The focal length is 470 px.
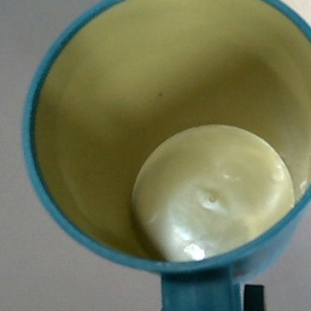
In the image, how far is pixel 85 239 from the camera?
11.2 centimetres

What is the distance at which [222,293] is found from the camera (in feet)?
0.37

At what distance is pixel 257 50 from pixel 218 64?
0.02 metres

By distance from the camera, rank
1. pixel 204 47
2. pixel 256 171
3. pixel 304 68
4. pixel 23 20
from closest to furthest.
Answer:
pixel 304 68 → pixel 204 47 → pixel 256 171 → pixel 23 20

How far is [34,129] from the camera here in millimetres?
122

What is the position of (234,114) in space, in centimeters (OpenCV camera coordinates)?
(2.9, -1.5, 17.0)

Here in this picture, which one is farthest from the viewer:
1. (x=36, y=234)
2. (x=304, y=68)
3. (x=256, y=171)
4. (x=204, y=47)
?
(x=36, y=234)

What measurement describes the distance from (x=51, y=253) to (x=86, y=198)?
1.232 ft

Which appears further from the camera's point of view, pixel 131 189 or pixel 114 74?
pixel 131 189

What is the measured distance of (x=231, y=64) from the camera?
14.7cm

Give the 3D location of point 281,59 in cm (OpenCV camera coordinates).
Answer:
(3.6, -2.8, 13.0)

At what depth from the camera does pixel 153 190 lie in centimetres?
17.3

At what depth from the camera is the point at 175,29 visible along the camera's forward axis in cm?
13.9

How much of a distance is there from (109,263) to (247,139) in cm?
35.1

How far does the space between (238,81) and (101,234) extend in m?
0.07

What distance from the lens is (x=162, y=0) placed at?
0.425 ft

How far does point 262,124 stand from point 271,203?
28 millimetres

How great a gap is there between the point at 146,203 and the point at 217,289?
6.5 centimetres

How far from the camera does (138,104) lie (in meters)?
0.16

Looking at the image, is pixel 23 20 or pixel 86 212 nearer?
pixel 86 212

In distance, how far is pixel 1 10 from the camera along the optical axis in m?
0.46

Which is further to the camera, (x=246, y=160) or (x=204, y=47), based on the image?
(x=246, y=160)

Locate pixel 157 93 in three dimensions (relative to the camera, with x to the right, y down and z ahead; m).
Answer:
(0.001, -0.021, 0.160)
